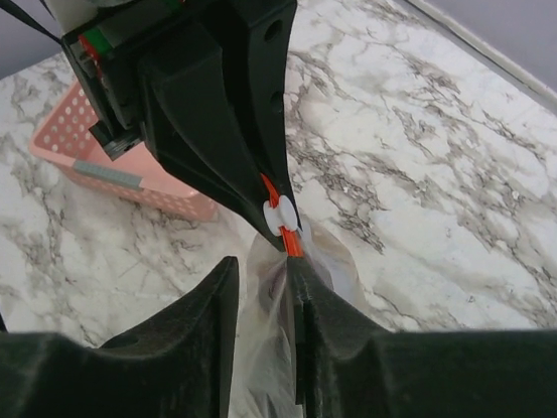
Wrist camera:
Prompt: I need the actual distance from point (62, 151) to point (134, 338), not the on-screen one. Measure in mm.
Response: around 472 mm

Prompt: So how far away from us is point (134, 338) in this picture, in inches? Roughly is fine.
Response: around 3 in

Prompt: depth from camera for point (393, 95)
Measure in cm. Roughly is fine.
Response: around 56 cm

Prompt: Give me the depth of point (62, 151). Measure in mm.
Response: around 474 mm

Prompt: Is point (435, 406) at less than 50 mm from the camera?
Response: yes

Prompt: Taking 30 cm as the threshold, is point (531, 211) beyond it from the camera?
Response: yes

